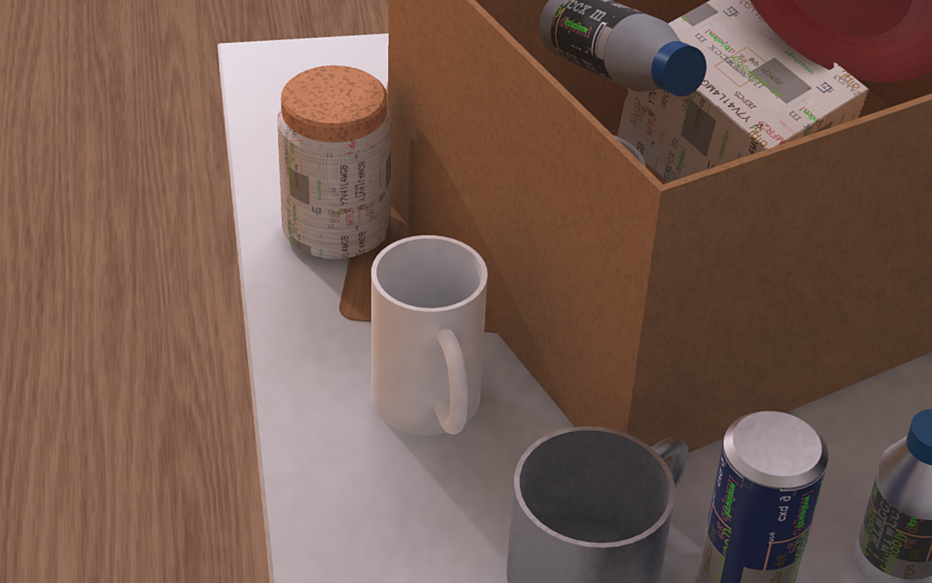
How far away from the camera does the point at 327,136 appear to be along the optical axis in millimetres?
1093

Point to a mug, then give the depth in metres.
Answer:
[427, 339], 0.994 metres

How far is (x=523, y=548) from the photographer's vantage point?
92.1cm

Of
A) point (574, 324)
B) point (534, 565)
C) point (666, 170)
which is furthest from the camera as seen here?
point (666, 170)

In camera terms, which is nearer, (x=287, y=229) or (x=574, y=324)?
(x=574, y=324)

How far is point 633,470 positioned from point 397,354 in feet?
0.51

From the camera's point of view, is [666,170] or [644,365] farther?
[666,170]

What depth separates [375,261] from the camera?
101.1 cm

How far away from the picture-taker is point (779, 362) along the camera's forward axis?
3.389 feet

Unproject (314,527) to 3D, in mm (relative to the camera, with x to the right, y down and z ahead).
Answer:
(-88, 136, 991)

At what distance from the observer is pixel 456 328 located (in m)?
0.99

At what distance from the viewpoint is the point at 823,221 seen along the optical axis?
0.97m

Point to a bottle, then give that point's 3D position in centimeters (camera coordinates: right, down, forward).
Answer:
(622, 45), at (9.3, -14.6, 101.9)

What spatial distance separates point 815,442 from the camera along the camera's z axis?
87.0 centimetres

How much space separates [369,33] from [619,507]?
2.16 m

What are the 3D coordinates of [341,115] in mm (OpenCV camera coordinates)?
(-80, -112, 1095)

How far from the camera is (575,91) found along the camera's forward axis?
1.24 meters

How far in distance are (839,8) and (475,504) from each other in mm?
402

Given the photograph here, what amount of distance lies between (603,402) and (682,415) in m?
0.05
